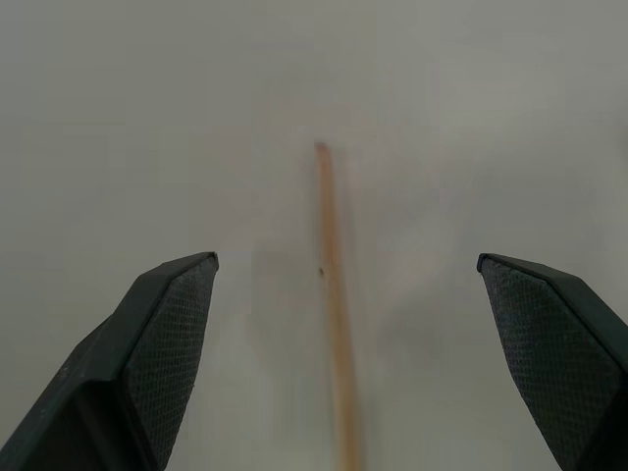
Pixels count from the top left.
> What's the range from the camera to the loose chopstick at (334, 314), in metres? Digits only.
0.126
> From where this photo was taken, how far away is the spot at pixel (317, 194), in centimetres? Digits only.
13.1
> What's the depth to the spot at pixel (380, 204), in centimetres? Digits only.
13.0
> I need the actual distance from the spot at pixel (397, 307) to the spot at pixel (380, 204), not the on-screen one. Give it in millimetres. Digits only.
34
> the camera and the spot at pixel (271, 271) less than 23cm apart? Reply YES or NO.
YES
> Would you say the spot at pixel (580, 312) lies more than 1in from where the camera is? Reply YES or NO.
YES
